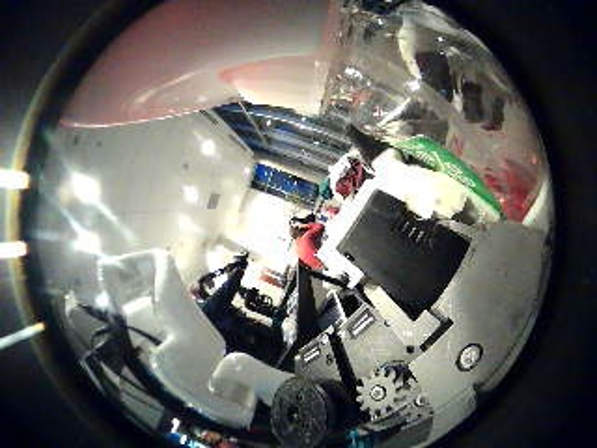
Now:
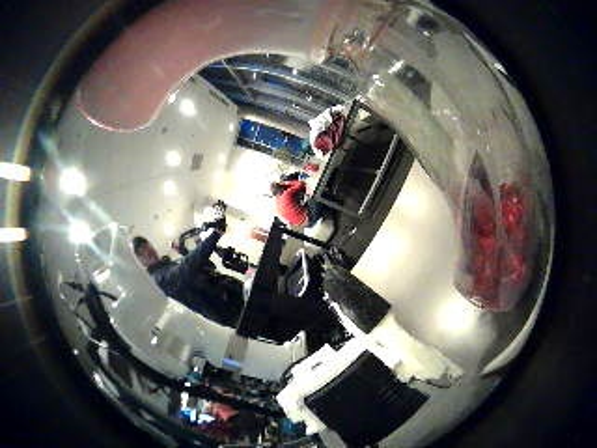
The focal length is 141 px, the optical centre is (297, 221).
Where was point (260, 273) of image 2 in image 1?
[300, 315]
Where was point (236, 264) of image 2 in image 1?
[259, 306]
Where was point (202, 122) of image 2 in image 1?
[220, 163]
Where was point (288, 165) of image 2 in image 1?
[299, 208]
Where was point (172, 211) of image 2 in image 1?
[184, 246]
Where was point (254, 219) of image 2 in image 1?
[268, 260]
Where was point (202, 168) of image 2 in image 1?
[217, 207]
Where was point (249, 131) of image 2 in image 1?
[262, 175]
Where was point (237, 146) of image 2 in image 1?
[251, 189]
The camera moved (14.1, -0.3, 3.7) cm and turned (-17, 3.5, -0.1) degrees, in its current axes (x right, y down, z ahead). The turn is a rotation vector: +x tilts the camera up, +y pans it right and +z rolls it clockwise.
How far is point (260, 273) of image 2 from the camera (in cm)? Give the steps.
Same point in image 1: (300, 315)
Lens distortion: too large to triangulate
Depth: about 58.9 cm
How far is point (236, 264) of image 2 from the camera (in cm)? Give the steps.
Same point in image 1: (259, 306)
Lens distortion: too large to triangulate
Depth: about 106.2 cm
